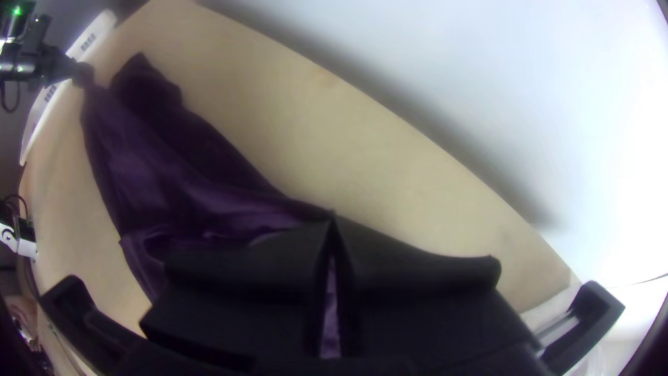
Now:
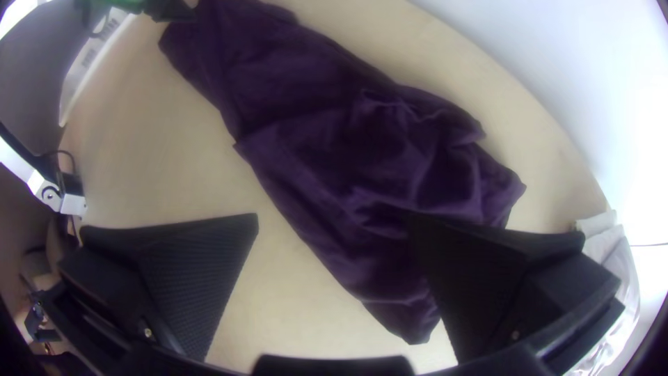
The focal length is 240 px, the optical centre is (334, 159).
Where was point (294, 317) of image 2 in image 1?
out of view
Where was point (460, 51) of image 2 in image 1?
[364, 123]
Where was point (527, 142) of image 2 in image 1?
[450, 237]
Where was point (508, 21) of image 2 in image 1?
[445, 69]
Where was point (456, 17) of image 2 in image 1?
[383, 69]
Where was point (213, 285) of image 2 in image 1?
on the gripper
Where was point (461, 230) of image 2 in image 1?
on the gripper
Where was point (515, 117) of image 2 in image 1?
[435, 206]
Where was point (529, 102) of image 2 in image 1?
[462, 180]
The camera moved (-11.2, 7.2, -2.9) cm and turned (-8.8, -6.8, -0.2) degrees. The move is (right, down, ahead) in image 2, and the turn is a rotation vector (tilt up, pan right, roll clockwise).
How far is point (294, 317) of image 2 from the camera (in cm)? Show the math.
Match in image 1: out of view, so can't triangulate
Depth by eye ≈ 22.4 cm
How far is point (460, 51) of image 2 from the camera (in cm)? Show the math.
Match in image 1: (364, 123)
Lens distortion: too large to triangulate
Depth by eye ≈ 27.7 cm
